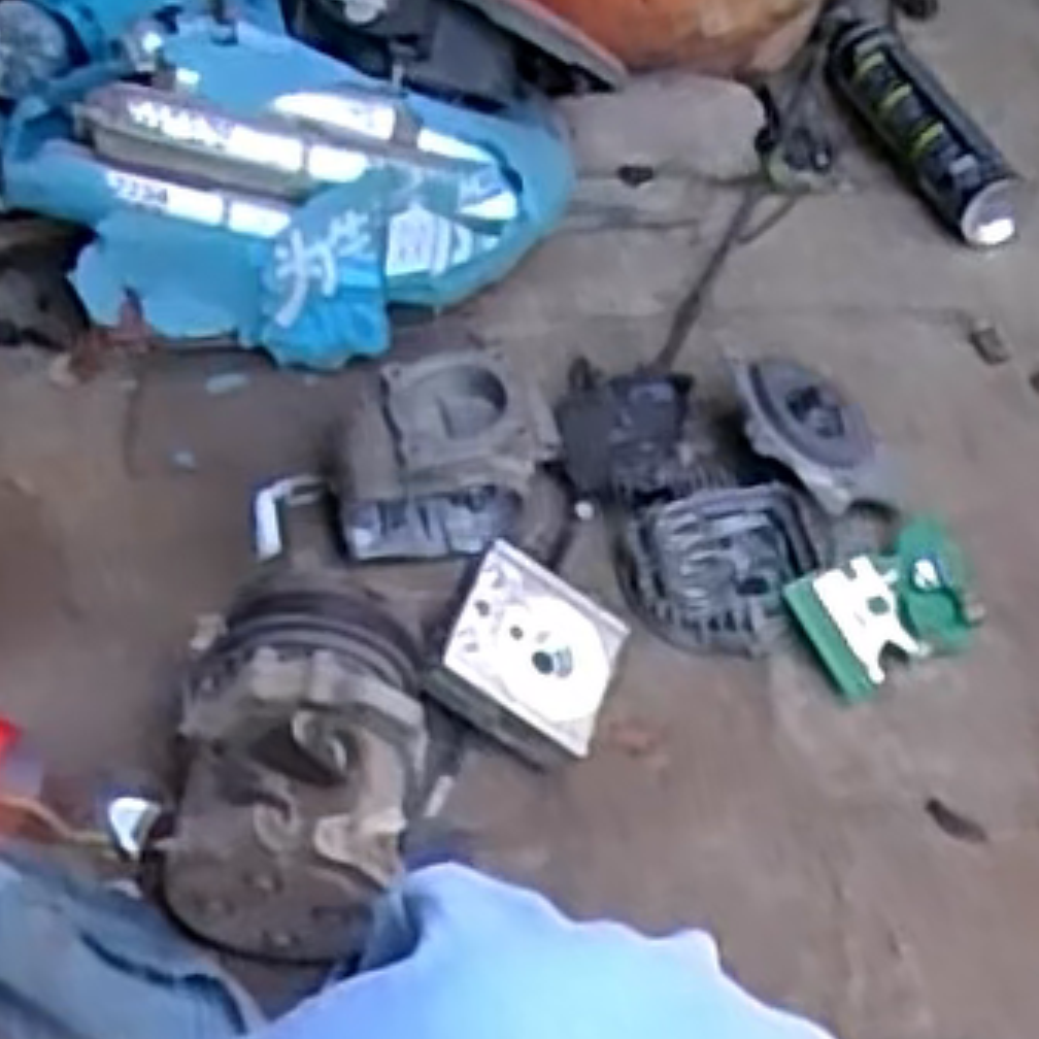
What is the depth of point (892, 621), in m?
0.970
